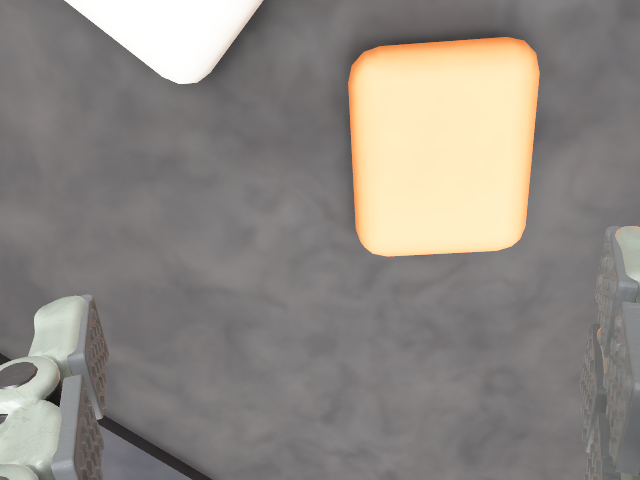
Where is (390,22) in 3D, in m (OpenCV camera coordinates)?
(0.030, -0.091, 0.248)

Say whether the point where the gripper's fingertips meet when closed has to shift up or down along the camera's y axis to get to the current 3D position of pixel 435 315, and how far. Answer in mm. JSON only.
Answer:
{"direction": "down", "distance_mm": 21}

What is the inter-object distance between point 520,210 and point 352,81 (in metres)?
0.092

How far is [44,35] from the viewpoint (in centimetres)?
25.4

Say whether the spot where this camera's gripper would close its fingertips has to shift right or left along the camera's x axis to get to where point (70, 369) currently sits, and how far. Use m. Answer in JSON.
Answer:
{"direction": "left", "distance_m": 0.057}

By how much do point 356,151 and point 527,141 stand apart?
0.232 feet

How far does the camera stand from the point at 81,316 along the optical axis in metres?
0.135

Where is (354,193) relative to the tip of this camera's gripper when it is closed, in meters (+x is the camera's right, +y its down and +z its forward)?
(0.010, -0.040, 0.123)

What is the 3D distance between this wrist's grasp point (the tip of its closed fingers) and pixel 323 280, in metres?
0.162

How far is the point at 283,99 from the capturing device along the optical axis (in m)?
0.264

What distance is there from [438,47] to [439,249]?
8.7 cm

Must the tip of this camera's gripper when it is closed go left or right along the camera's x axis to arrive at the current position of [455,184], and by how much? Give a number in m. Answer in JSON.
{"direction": "right", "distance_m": 0.052}

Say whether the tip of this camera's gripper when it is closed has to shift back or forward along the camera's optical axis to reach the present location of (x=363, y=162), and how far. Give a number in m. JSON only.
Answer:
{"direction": "forward", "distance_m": 0.107}

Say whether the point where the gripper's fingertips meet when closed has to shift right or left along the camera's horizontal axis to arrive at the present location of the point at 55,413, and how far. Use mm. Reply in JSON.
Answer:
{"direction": "left", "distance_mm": 53}

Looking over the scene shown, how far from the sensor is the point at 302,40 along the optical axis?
9.93 inches

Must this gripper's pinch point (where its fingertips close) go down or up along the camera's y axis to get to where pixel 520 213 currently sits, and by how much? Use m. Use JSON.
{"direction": "up", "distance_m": 0.030}

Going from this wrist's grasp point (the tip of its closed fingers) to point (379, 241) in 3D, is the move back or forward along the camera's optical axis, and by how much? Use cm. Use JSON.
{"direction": "forward", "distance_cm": 12.0}

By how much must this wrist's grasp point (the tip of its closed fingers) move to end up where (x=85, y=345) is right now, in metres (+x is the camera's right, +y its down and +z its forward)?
(-0.055, 0.003, -0.019)

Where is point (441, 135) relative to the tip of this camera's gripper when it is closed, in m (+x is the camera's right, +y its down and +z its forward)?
(0.044, -0.062, 0.096)

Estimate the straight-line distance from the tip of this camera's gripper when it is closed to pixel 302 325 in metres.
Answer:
0.177
